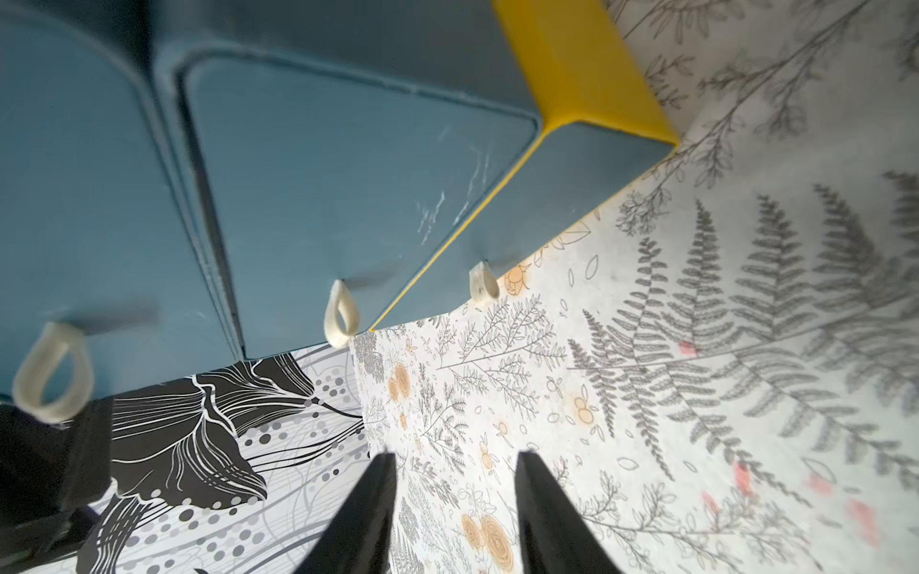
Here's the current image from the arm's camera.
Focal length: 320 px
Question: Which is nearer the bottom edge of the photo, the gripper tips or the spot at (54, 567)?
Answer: the spot at (54, 567)

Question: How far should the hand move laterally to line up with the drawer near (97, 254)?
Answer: 75 mm to the left

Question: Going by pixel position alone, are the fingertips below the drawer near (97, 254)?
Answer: yes

